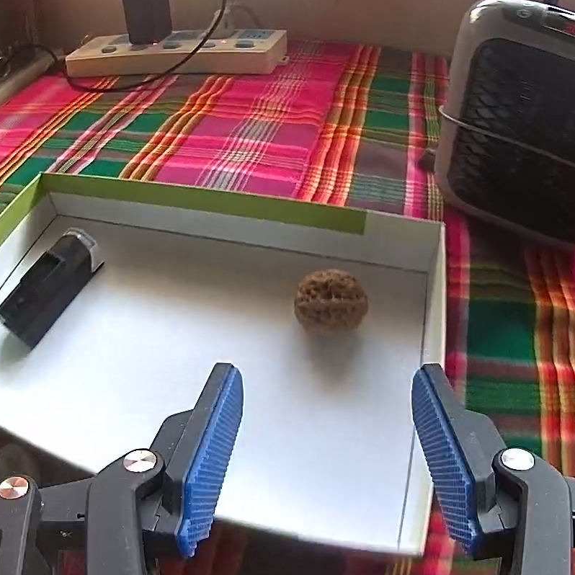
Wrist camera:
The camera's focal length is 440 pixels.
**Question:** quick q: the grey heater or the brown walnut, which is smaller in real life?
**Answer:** the brown walnut

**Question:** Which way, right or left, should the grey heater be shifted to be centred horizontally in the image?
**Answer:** left

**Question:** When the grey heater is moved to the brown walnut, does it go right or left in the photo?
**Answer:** left

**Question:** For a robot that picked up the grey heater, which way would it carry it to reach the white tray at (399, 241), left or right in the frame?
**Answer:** left

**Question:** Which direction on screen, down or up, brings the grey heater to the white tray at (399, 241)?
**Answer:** down

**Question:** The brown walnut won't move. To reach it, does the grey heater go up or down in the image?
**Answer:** down

